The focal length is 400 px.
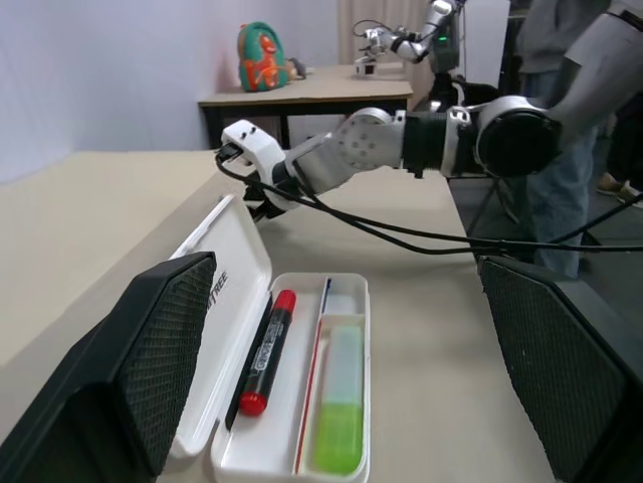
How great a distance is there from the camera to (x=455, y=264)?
38.5 centimetres

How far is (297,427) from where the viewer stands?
0.801 feet

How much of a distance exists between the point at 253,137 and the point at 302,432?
311 millimetres

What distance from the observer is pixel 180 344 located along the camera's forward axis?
0.258ft

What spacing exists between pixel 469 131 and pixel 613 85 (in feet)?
0.361

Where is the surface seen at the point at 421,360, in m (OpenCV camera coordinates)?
(0.074, 0.085, 0.288)

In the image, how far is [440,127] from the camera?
360 mm

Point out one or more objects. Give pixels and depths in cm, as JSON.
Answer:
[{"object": "person", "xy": [559, 196], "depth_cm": 108.1}]

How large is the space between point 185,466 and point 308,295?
164mm

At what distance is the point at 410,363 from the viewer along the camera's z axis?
287mm

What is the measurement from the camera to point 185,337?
8.1 centimetres

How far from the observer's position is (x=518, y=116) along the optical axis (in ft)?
1.041

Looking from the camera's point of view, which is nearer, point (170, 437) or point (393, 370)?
point (170, 437)

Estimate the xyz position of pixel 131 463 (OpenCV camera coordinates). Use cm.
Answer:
(-3.1, 3.6, 6.4)

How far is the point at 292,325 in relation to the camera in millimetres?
327

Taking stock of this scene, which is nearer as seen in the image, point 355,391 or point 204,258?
point 204,258

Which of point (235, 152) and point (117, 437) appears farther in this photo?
point (235, 152)

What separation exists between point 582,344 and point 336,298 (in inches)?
11.31
